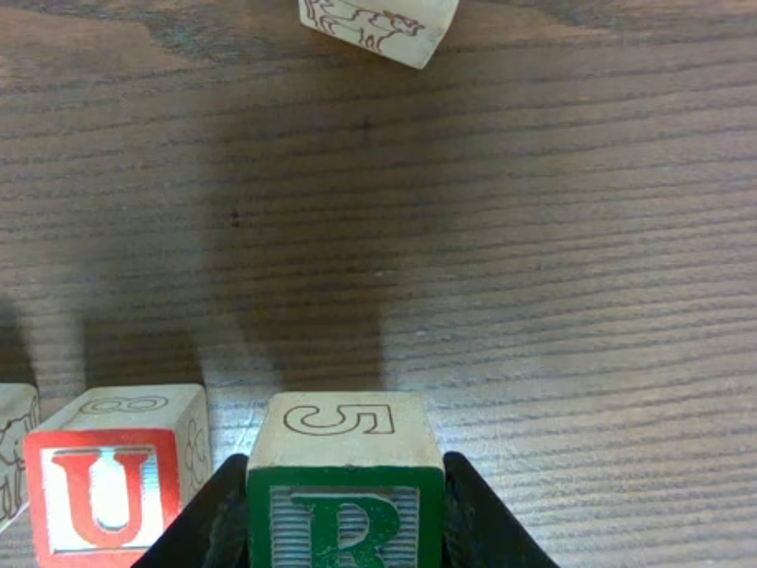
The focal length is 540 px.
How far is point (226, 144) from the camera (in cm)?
12.7
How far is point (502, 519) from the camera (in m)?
0.073
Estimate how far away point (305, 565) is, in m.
0.079
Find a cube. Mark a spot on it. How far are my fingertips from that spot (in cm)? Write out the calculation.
Where the fingertips would meet: at (328, 487), depth ≈ 9.5 cm
Cube: at (347, 463), depth ≈ 7.9 cm
Forward = object depth - fingertip depth = 7.9 - 9.5 = -1.6 cm
Right of the fingertips ≈ 0.3 cm
Down from the fingertips ≈ -0.9 cm
Total distance = √(forward² + right² + down²) = √((-1.6)² + 0.3² + (-0.9)²) = 1.9 cm
